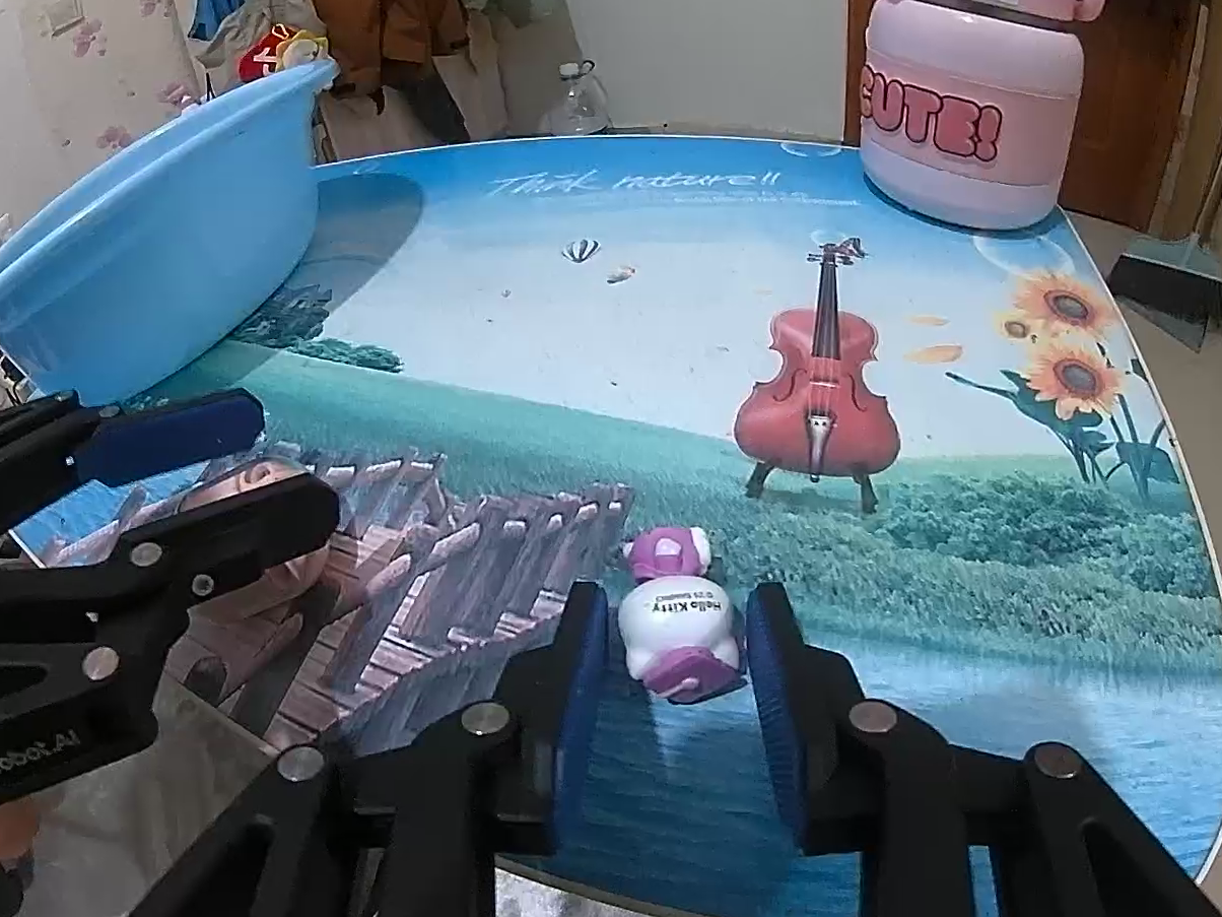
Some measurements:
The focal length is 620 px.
<question>Let's figure out how wide the pink-and-white Hello Kitty toy at [675, 621] is. Round it.</question>
<answer>2 cm</answer>
